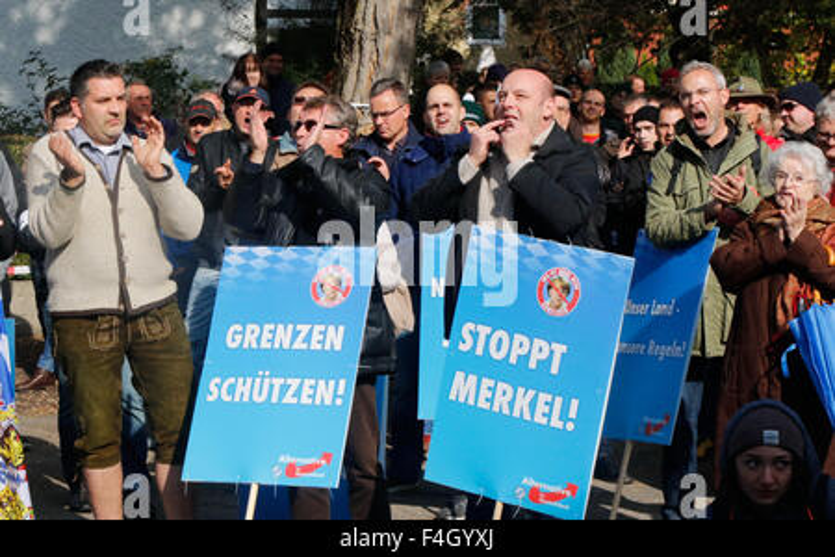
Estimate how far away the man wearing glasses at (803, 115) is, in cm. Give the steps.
Endpoints: (801, 81), (801, 140)
Actual size ≈ 35.2 cm
Apparent size = 140 − 81 = 59 px
Focal length ≈ 1420 px
Depth = focal length × actual size / apparent size = 1420 × 35.2 / 59 = 847.2 cm
